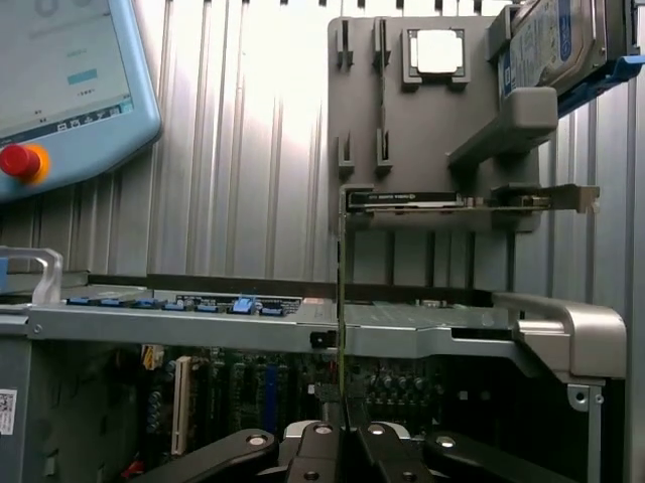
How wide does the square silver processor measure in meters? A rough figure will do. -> 0.05m.
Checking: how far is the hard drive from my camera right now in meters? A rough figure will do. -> 0.28m.
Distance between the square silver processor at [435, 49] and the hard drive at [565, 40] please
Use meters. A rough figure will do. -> 0.13m.
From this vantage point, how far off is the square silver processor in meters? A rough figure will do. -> 0.38m.
